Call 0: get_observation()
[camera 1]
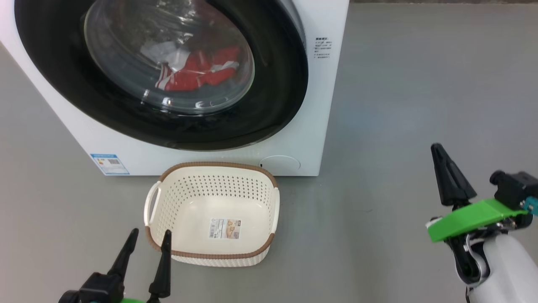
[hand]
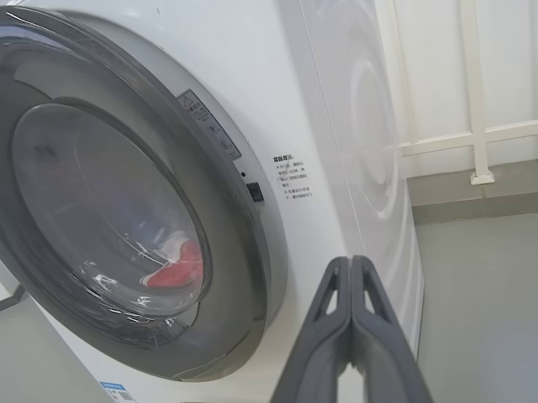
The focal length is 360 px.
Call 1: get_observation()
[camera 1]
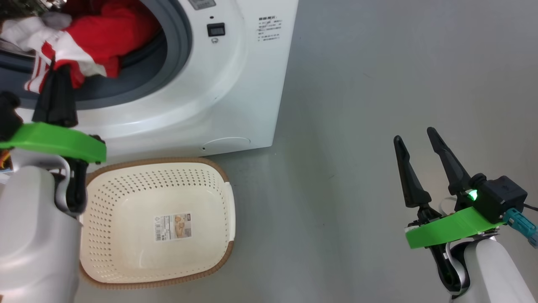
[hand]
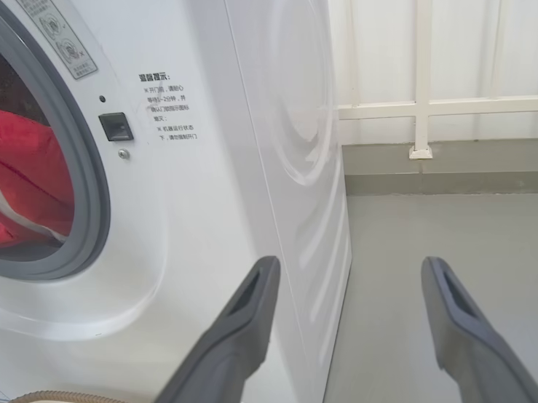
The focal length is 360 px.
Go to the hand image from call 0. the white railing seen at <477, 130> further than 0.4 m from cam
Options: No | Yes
Yes
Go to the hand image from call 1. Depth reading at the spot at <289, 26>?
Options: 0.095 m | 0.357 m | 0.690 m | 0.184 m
0.357 m
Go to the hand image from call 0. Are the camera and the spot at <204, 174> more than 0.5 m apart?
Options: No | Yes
No
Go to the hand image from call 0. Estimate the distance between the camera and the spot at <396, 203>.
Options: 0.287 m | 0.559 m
0.559 m
